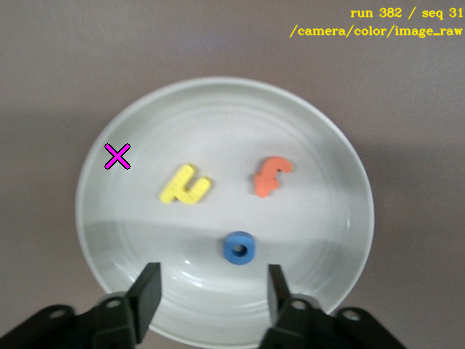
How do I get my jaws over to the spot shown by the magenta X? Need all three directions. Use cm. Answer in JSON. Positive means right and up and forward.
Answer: {"right_cm": -6.7, "up_cm": 6.9, "forward_cm": 3.2}
